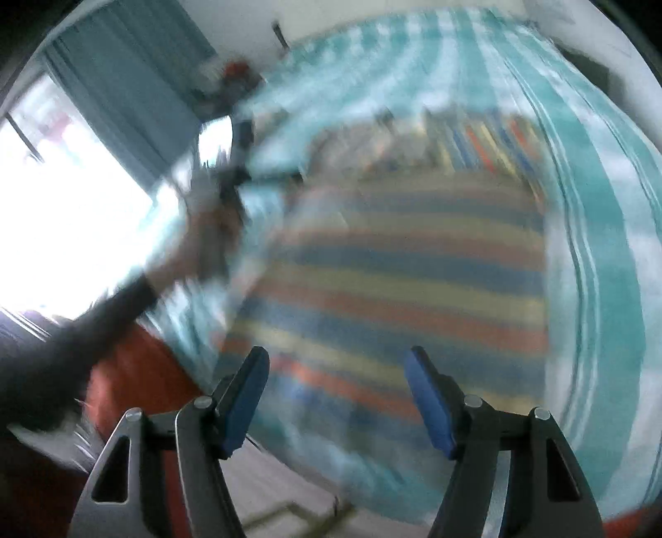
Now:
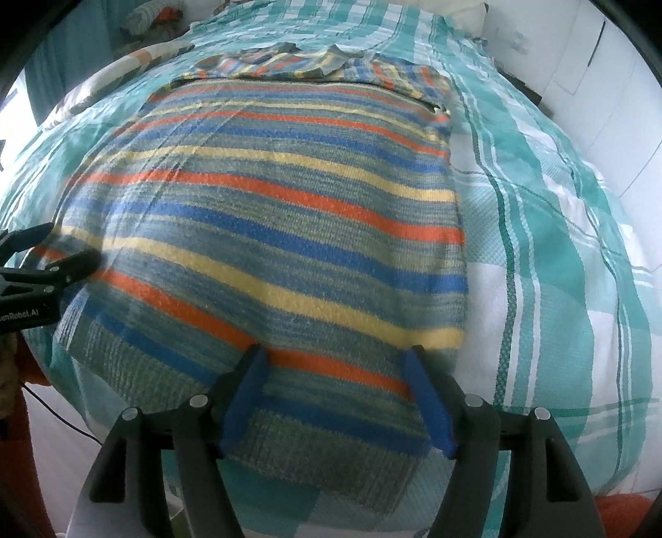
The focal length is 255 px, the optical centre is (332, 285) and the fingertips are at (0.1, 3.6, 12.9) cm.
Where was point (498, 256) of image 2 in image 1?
[569, 353]
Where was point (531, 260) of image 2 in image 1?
[595, 351]
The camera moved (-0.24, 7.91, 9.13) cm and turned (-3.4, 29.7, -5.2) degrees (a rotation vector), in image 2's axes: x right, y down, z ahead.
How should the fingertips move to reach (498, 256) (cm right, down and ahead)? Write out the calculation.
Same point in image 1: (569, 353)
Lens distortion: too large to triangulate
Depth by eye ≈ 13.7 cm
Right of the camera ≈ 10.6 cm
Down from the camera ≈ -1.8 cm
Offset = (right, down, depth) - fingertips = (10.6, -1.8, 13.7) - (0.1, 3.6, 12.9) = (10.5, -5.4, 0.8) cm
Would the fingertips close on that exact spot? no
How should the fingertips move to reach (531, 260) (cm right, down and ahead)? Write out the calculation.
Same point in image 1: (595, 351)
Lens distortion: too large to triangulate
Depth by eye ≈ 14.0 cm
Right of the camera ≈ 14.1 cm
Down from the camera ≈ -1.8 cm
Offset = (right, down, depth) - fingertips = (14.1, -1.8, 14.0) - (0.1, 3.6, 12.9) = (14.0, -5.4, 1.1) cm
Would the fingertips close on that exact spot? no
